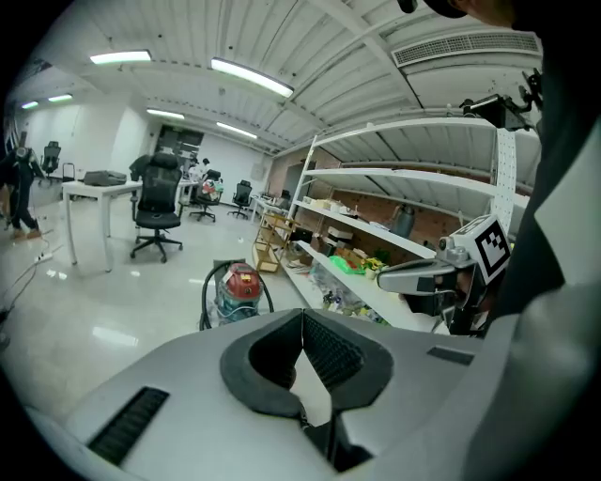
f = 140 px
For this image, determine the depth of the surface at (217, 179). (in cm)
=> The camera is 310.8 centimeters from the surface at (217, 179).
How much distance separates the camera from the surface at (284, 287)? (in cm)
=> 172.5 centimeters.
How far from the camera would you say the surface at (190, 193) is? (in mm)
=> Estimated at 3072 millimeters.
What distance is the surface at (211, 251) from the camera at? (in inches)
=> The surface at (211, 251) sits about 74.9 inches away.
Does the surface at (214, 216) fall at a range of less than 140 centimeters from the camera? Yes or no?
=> no
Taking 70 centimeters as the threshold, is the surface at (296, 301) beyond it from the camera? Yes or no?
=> yes
